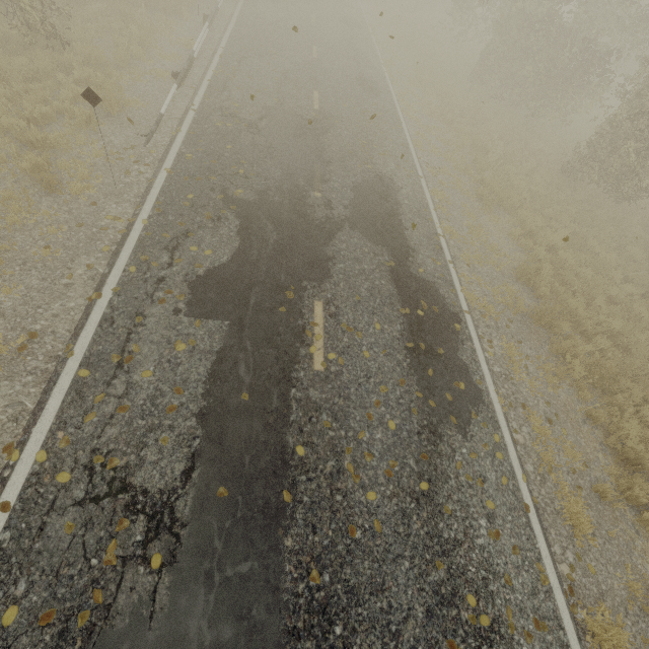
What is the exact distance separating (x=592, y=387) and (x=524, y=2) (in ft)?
59.6

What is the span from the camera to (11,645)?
311cm

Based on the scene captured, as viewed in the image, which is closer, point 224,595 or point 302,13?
point 224,595

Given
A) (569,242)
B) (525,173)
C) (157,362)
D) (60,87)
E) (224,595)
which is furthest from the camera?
(525,173)

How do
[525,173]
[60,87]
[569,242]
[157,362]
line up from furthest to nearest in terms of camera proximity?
[525,173] → [569,242] → [60,87] → [157,362]

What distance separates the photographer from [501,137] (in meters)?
15.3

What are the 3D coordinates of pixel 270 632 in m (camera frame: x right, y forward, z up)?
(-0.60, 3.58, -3.40)

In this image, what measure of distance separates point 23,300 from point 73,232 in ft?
5.44

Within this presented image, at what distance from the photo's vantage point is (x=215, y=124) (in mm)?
9102

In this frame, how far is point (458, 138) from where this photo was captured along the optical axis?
1395 centimetres

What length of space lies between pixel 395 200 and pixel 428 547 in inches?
328

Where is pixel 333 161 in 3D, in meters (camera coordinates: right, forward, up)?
(0.25, 9.56, 4.80)

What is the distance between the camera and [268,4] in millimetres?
16656

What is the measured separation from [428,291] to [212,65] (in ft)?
36.1

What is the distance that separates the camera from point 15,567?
11.2 feet

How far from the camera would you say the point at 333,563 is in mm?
4086

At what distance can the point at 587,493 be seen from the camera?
5.97 m

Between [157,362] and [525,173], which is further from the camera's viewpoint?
[525,173]

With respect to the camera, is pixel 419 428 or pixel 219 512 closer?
pixel 219 512

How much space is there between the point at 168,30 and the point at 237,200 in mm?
10190

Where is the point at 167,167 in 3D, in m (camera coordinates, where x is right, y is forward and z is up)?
(-3.68, 7.63, 3.68)

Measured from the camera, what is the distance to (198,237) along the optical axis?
6.59 metres

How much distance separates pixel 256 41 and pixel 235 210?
11032 mm
